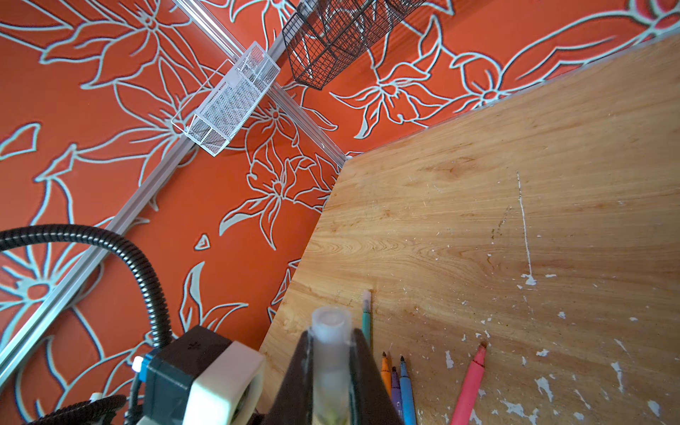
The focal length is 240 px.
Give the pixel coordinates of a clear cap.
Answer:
[329, 353]

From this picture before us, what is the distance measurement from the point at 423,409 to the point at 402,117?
1.995 feet

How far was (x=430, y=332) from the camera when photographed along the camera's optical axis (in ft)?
1.146

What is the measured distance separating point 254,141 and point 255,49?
0.759 ft

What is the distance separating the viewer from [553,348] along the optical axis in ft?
0.826

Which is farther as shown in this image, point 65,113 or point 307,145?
point 307,145

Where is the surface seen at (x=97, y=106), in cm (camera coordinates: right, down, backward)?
(-51.3, -20.3, -51.9)

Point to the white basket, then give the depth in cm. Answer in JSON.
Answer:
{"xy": [232, 106], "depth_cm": 56.9}

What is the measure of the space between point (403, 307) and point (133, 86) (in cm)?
74.2

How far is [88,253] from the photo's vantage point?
1.542ft

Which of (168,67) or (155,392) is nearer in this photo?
(155,392)

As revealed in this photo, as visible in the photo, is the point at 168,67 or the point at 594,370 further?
the point at 168,67

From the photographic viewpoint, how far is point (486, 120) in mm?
497

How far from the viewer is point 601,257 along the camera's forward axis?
0.862 feet

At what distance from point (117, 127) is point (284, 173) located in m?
0.413

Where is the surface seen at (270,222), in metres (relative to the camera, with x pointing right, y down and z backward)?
(-0.191, 0.048, -0.734)

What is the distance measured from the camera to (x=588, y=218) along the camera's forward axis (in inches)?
11.39

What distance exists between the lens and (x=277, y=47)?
62.8 cm

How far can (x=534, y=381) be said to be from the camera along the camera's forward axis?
9.80 inches
